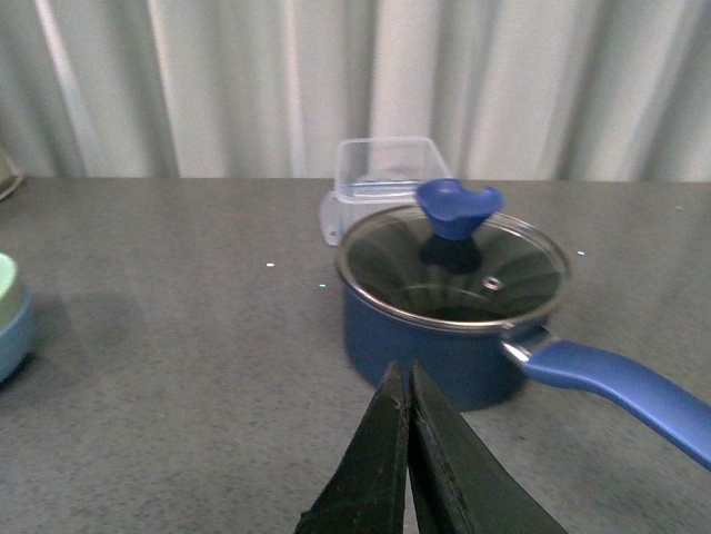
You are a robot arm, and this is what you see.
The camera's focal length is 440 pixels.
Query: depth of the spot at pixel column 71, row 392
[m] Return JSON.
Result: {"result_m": 0.338}
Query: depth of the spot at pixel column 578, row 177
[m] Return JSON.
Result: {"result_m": 0.737}
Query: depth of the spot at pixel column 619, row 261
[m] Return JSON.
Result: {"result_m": 0.510}
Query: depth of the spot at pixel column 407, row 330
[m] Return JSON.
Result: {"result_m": 0.283}
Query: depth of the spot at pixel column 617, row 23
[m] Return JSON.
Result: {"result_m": 0.617}
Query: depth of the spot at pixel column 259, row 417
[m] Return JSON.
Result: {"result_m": 0.319}
